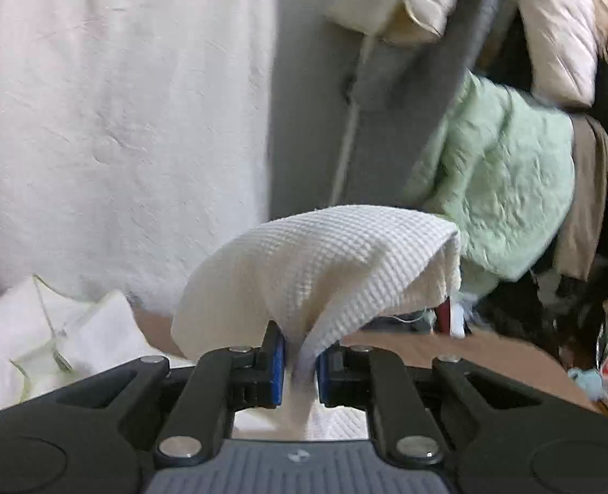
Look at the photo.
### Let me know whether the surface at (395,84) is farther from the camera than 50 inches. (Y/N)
N

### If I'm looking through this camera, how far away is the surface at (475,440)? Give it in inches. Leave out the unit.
2.4

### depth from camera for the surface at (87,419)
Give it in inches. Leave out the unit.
2.5

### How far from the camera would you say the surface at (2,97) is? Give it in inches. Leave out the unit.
16.7

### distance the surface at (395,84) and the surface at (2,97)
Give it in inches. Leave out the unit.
24.9

